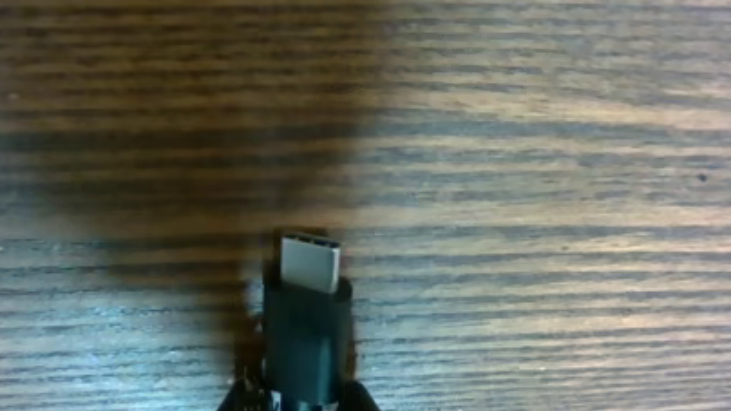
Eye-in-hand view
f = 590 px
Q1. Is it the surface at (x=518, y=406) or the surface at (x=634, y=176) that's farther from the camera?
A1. The surface at (x=518, y=406).

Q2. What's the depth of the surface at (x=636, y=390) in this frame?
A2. 0.114 m.

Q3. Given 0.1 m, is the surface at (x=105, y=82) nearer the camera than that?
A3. Yep.

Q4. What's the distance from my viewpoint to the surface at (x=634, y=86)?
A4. 0.081 m.

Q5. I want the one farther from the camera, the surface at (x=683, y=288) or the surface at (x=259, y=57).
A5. The surface at (x=683, y=288).

